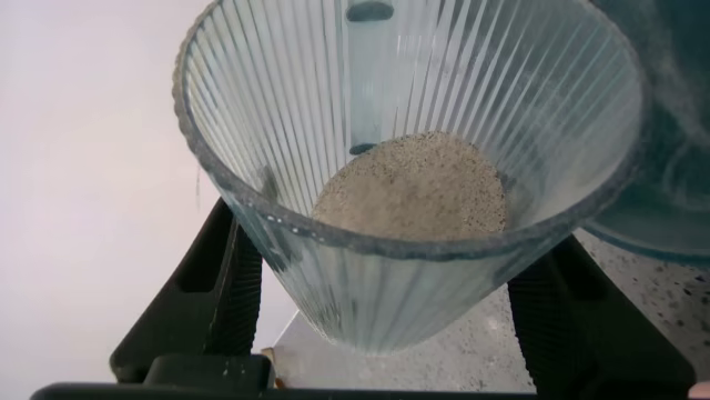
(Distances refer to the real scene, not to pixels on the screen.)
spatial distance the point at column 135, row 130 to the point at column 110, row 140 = 2.9 centimetres
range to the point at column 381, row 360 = 49.2 centimetres
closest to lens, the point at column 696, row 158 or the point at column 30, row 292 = the point at column 696, row 158
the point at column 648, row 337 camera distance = 7.0 centimetres
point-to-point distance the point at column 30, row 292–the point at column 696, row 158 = 68.3 centimetres
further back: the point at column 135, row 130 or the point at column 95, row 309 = the point at column 95, row 309
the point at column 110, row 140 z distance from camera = 36.3 centimetres
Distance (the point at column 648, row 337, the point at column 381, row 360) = 46.6 centimetres
